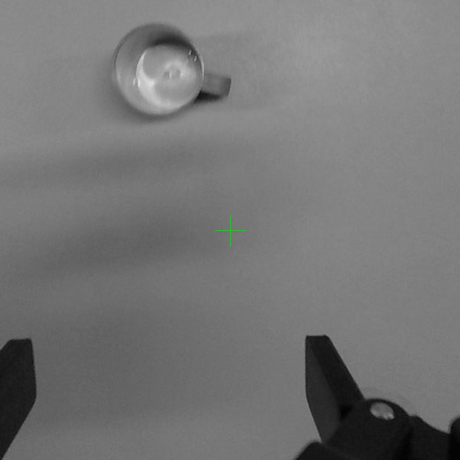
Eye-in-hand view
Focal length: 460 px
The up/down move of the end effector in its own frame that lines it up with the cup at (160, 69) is 0.13 m up.
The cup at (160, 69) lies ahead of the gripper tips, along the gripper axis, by 0.35 m.
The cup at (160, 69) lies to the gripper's left.
